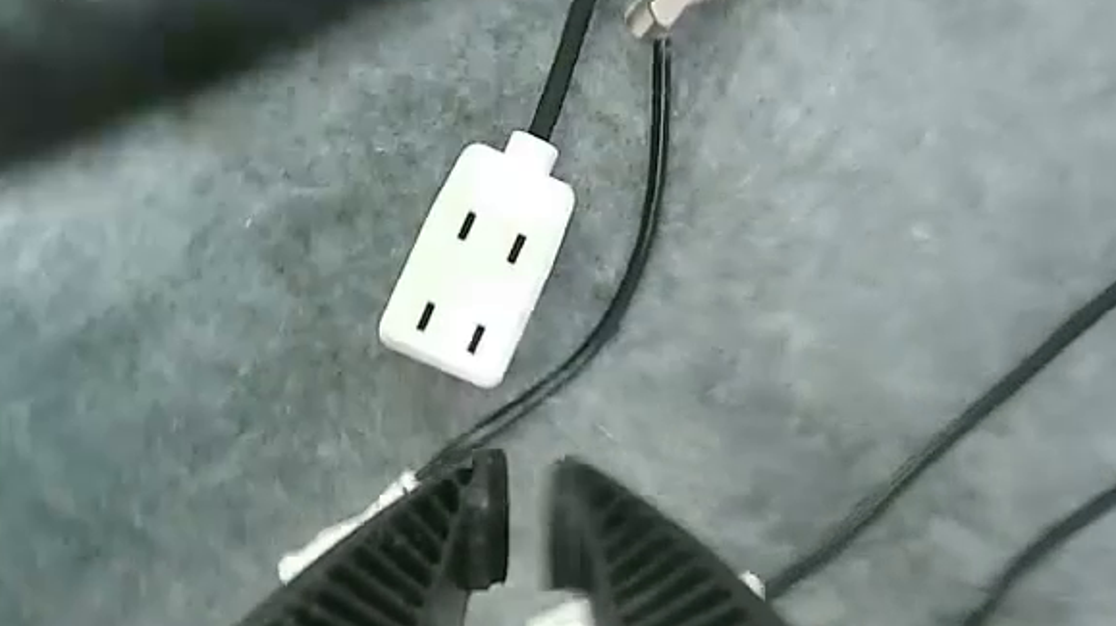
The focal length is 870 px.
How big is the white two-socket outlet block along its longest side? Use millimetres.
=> Approximately 57mm.
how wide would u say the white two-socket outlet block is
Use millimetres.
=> Something like 30mm.
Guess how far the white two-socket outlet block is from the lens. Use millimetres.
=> It's about 194mm away.
